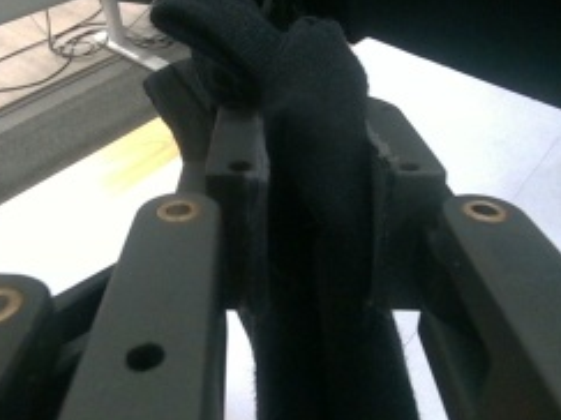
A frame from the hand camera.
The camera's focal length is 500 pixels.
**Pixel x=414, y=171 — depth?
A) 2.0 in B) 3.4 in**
B

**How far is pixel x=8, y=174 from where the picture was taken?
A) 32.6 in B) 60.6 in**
B

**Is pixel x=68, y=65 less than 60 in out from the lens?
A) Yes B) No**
B

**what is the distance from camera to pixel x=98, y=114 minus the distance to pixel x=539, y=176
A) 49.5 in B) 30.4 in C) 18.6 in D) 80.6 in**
A

